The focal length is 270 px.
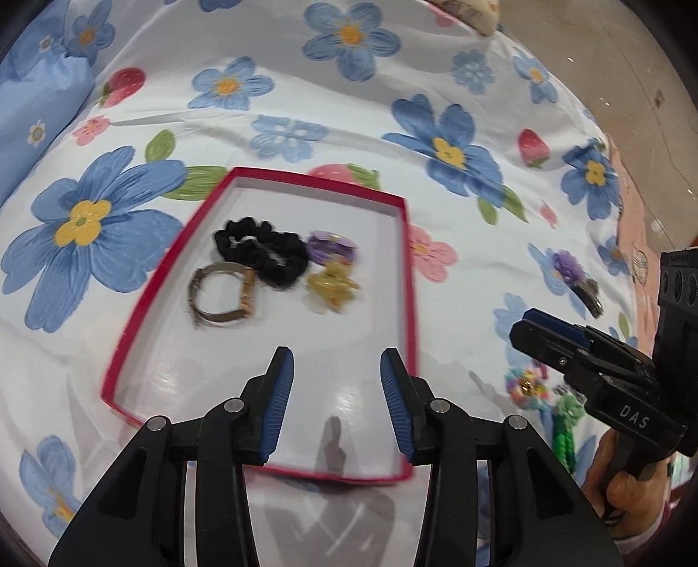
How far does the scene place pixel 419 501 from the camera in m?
0.137

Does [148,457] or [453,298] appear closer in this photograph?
[148,457]

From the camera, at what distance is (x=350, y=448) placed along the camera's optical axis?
162 millimetres

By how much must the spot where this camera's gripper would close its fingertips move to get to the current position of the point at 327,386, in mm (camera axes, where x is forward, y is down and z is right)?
(56, 37, -6)

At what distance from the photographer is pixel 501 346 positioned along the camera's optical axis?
9.58 inches

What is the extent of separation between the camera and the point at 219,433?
62 mm

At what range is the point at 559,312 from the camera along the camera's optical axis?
0.298 metres

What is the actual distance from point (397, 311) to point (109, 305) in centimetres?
25.8

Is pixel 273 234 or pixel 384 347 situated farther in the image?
pixel 273 234

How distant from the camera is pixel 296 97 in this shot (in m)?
0.372

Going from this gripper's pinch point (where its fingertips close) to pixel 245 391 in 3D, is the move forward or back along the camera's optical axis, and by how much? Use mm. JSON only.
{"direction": "back", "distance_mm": 45}

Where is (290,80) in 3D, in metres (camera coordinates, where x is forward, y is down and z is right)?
(0.362, -0.360, -0.080)

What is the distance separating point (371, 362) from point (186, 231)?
202 millimetres

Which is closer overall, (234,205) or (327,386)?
(327,386)

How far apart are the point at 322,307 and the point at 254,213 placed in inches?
5.34

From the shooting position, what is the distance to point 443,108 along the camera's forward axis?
432 millimetres

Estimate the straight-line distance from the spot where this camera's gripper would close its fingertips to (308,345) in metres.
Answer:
0.077

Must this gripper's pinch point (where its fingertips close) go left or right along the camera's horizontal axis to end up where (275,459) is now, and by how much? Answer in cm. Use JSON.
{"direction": "left", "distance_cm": 4.0}

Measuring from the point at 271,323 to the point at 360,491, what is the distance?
142 millimetres

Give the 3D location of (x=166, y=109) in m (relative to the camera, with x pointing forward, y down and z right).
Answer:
(0.307, -0.294, -0.282)

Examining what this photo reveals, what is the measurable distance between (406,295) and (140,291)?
235 mm

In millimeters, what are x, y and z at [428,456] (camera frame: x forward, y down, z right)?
(61, 47, 25)

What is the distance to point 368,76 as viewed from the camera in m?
0.373

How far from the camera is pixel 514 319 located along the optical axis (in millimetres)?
270

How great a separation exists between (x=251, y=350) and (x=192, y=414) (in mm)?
67

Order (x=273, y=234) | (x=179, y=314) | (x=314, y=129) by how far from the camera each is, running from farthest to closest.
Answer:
1. (x=314, y=129)
2. (x=273, y=234)
3. (x=179, y=314)

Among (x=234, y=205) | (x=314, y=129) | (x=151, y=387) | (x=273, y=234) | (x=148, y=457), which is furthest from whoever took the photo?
(x=314, y=129)
